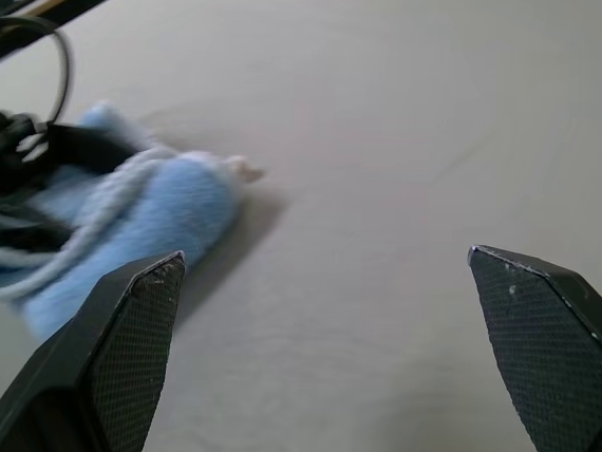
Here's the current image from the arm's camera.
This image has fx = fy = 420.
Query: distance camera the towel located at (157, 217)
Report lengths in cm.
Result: About 18.4 cm
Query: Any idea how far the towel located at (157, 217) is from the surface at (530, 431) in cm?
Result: About 15.7 cm
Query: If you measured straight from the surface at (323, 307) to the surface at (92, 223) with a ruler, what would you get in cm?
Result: About 11.0 cm
